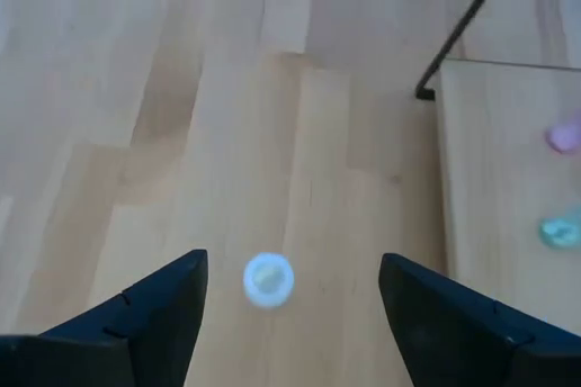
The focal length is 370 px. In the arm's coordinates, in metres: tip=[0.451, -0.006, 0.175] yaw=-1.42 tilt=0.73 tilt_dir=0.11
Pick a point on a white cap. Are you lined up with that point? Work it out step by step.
White cap: at (267, 271)
Where the gripper would land if lowered vertically: (268, 317)
Offset right in the picture ≈ -0.004 m
Offset up in the picture ≈ 0.023 m
Picture right, in the arm's axes = (cos(yaw), sin(yaw)) = (cos(-1.42), sin(-1.42)) = (0.150, -0.989)
Picture up, in the arm's axes = (-sin(yaw), cos(yaw)) = (0.989, 0.150)
Move = offset right * picture right + offset up * picture up = -0.004 * (0.150, -0.989) + 0.023 * (0.989, 0.150) = (0.022, 0.007) m
Goal = tip + move = (0.451, -0.006) + (0.022, 0.007) = (0.473, 0.001) m
Length of the move = sqrt(0.022^2 + 0.007^2) = 0.023 m
Lined up (within 0.02 m)? 0.023 >= 0.02, so no
